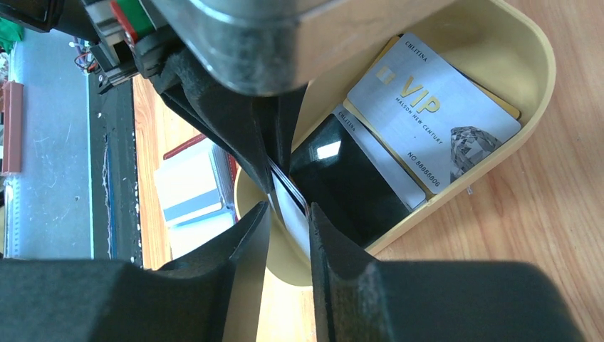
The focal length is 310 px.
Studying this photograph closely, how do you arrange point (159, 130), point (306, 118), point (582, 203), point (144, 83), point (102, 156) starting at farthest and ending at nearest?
point (102, 156) > point (144, 83) > point (159, 130) > point (306, 118) > point (582, 203)

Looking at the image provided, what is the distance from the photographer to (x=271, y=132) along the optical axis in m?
0.15

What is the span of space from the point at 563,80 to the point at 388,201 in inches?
4.20

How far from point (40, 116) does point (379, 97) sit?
0.71 m

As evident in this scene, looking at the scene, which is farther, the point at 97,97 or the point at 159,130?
the point at 97,97

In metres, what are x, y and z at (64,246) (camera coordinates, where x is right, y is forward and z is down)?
(-0.381, 0.491, 0.126)

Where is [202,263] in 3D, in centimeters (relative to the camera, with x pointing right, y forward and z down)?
(-2.4, 7.5, 2.3)

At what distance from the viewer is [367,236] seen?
0.615 ft

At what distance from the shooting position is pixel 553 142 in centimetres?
15.4

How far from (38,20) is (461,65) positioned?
47.8 cm

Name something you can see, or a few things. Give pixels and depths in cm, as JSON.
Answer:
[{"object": "grey VIP card", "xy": [434, 107], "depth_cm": 17.2}, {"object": "black card", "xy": [349, 178], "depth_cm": 19.6}]

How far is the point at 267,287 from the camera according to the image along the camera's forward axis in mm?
252

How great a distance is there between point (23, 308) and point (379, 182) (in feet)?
0.56

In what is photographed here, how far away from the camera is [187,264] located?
0.242ft

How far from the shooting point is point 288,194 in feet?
0.53

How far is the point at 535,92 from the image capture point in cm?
15.3

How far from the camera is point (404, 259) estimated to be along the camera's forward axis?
0.649 ft

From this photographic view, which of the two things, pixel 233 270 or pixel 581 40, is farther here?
pixel 581 40
